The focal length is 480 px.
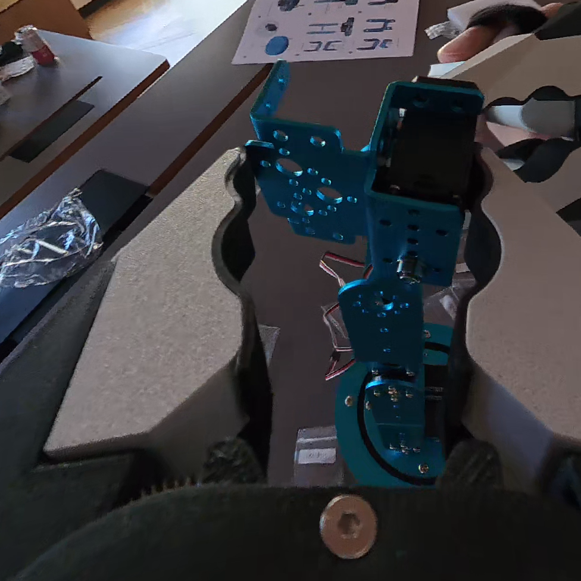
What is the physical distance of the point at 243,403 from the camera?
8.0 centimetres

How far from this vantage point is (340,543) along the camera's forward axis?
59 mm

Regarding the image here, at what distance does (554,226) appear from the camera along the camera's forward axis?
9.1 centimetres

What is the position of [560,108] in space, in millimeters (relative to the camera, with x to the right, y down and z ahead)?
(133, -88, 204)

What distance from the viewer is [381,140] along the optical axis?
0.117m

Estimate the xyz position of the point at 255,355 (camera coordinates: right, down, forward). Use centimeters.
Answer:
(-0.4, 0.9, 8.2)

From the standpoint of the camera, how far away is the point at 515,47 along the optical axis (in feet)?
0.504

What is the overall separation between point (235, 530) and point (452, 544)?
0.022 metres

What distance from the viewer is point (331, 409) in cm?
42.6

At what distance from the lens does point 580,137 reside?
202 mm

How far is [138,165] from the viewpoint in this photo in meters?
0.655

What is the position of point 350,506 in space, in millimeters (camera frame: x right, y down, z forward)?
(8, 23, 58)

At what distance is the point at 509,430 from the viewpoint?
0.068 metres
